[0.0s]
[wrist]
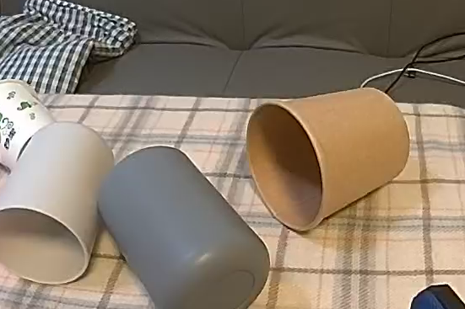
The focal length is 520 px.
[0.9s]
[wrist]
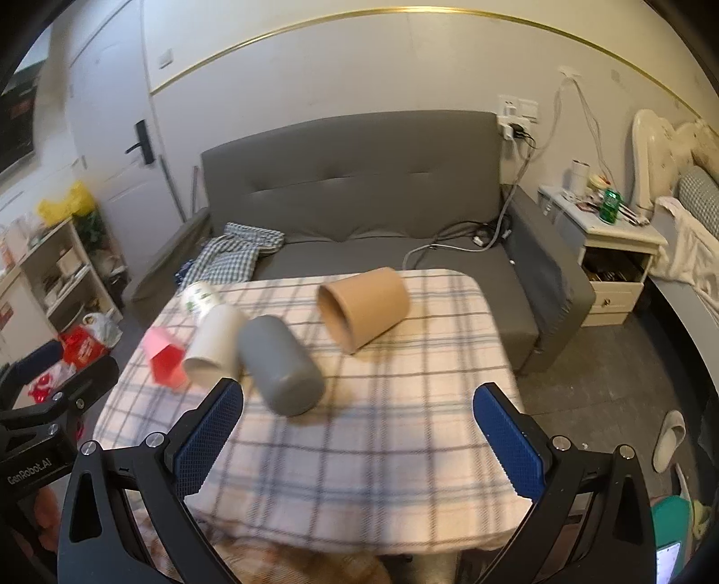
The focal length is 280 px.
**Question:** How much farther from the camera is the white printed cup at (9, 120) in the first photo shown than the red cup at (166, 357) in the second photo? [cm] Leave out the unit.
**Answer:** 8.4

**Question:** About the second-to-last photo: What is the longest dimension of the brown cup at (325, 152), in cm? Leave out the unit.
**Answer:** 11.6

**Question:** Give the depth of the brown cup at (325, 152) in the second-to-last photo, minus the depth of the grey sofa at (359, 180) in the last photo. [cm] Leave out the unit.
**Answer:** -58.3

